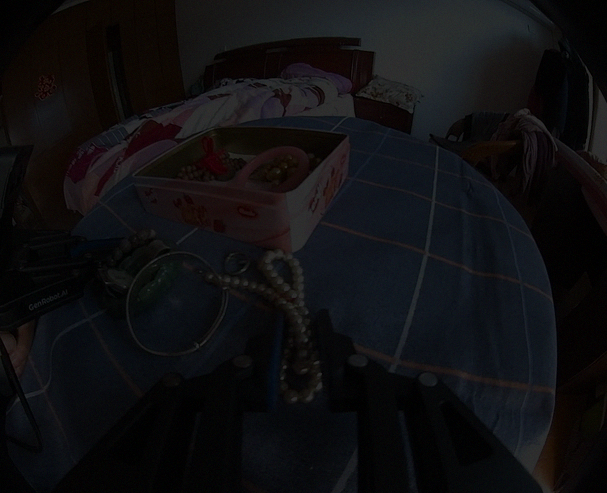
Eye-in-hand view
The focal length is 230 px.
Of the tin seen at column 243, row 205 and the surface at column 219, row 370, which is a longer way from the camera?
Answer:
The tin seen at column 243, row 205, by depth.
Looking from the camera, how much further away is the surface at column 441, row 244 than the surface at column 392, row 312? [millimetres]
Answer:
I'd say 35 millimeters.
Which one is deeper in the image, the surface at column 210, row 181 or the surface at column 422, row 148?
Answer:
The surface at column 422, row 148 is further.
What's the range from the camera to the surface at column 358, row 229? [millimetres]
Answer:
Maybe 180 millimeters.
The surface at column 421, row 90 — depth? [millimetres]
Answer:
Estimated at 1493 millimeters.
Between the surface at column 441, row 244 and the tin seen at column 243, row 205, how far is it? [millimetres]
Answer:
I get 154 millimeters.
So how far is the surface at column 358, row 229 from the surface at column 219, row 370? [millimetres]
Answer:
About 148 millimeters.
